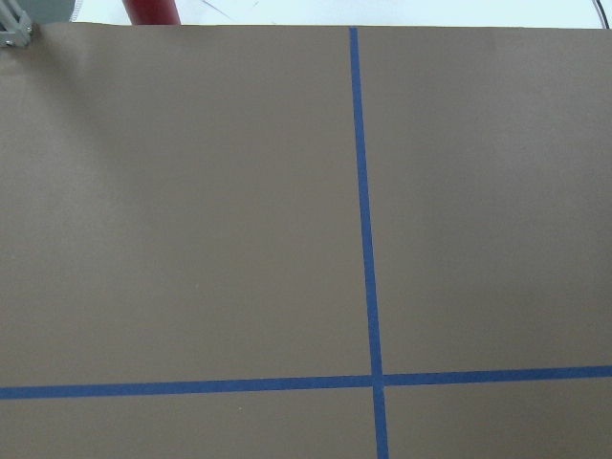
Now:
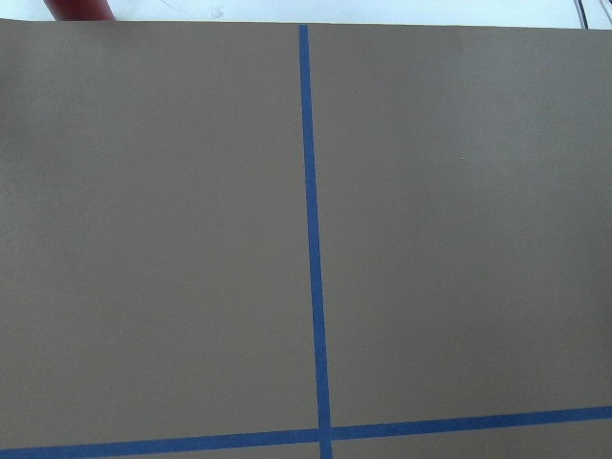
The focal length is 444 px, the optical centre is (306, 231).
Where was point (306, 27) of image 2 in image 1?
[356, 29]
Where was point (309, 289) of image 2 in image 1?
[361, 253]
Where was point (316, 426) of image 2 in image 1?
[369, 373]
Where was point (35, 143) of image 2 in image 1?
[123, 127]
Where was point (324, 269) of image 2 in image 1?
[374, 236]
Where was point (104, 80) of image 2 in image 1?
[181, 75]
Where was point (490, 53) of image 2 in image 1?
[521, 50]
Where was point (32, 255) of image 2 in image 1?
[120, 220]
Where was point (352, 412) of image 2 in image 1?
[402, 361]
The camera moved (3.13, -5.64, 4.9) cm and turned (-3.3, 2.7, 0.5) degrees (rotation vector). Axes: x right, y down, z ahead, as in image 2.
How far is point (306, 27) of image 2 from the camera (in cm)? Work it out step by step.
In image 1: (356, 29)
Lens distortion: small
Corrected for the turn = (356, 29) rotated by (3.3, -2.7, -0.5) degrees = (334, -2)
Parallax in y = -2 - 27 = -29 px
Pixels from centre = -2 - 231 = -233 px
Depth = (focal length * move down - pixels from centre * move ahead) / parallax = (444 * (-5.64) - (-233) * 4.9) / (-29) = (-2504.16 - (-1141.7)) / (-29) = -1362.46 / (-29) = 47.0 cm
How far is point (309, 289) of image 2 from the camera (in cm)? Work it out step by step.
In image 1: (361, 253)
Lens distortion: small
Corrected for the turn = (361, 253) rotated by (3.3, -2.7, -0.5) degrees = (340, 227)
Parallax in y = 227 - 289 = -62 px
Pixels from centre = 227 - 231 = -4 px
Depth = (focal length * move down - pixels from centre * move ahead) / parallax = (444 * (-5.64) - (-4) * 4.9) / (-62) = (-2504.16 - (-19.6)) / (-62) = -2484.56 / (-62) = 40.1 cm
